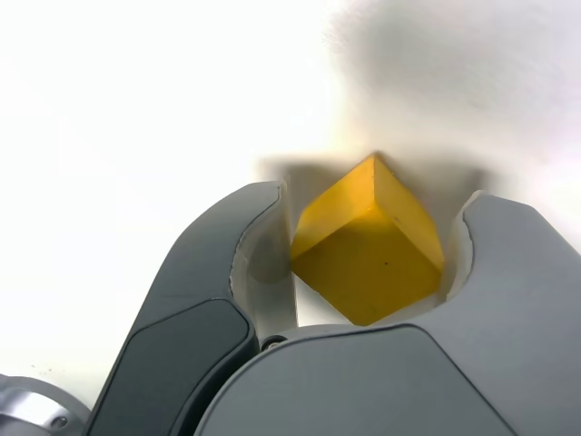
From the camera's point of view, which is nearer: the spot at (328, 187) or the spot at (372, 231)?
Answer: spot at (372, 231)
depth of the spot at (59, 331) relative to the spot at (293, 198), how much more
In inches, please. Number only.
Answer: 4.0
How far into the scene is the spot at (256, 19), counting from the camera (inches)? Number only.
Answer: 5.3
